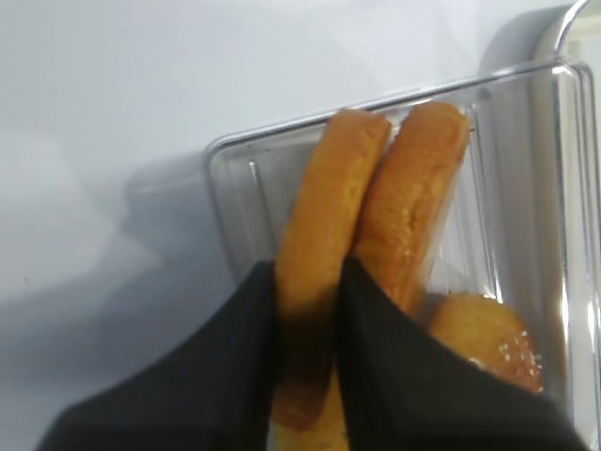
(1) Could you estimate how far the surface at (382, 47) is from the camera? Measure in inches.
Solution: 7.6 inches
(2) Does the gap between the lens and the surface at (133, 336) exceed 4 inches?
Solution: yes
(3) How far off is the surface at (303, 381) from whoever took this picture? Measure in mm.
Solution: 109 millimetres
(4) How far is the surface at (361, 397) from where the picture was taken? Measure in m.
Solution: 0.081 metres
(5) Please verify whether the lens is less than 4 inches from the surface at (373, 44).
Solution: no
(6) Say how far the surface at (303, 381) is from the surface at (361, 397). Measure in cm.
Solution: 3.0 centimetres
